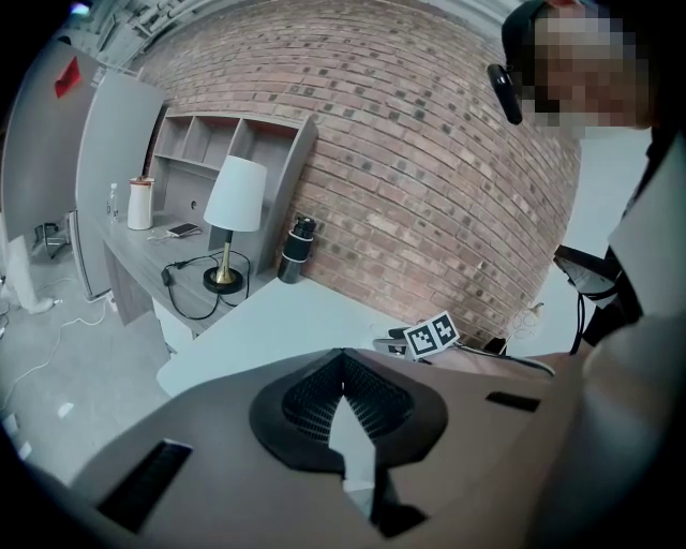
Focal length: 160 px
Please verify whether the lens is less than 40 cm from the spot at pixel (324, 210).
No
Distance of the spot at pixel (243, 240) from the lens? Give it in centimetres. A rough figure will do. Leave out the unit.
67
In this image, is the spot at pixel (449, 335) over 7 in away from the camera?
Yes
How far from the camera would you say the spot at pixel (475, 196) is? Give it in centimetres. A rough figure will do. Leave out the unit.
51
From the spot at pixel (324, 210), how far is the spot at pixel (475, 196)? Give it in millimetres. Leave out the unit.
618
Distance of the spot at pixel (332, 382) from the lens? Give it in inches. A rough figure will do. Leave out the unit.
4
